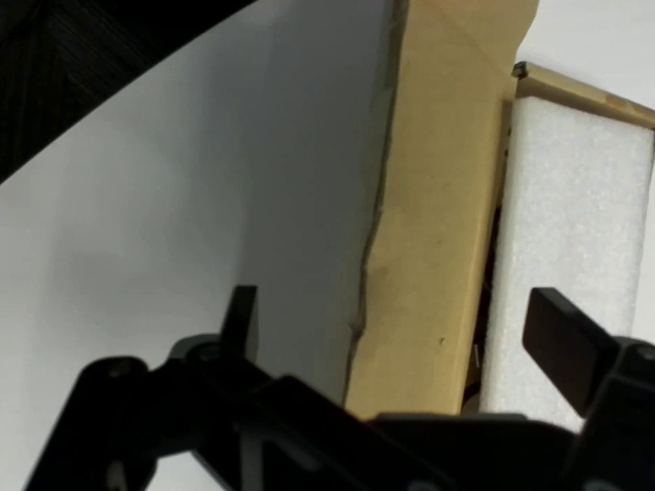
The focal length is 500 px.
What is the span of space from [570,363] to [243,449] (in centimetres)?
9.1

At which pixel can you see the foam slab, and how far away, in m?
(578,205), 0.287 m

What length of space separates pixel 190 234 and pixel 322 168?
0.288ft

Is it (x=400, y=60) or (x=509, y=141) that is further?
(x=509, y=141)

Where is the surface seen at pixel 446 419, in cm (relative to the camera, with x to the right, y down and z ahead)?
(2.3, 3.4, 9.8)

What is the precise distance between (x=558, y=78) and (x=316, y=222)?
15.6cm

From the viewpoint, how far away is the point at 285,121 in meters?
0.29

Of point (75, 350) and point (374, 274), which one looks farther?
point (75, 350)

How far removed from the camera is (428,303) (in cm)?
23.7

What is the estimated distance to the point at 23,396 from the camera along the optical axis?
9.53 inches

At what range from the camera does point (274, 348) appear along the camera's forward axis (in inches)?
11.66

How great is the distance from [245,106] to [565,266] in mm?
199

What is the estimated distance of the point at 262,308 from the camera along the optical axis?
0.29 metres

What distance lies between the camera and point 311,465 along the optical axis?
0.08 metres

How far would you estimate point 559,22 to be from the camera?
34.3 centimetres

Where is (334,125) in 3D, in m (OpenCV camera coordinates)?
(0.004, -0.072, 0.301)

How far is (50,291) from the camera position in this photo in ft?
0.80
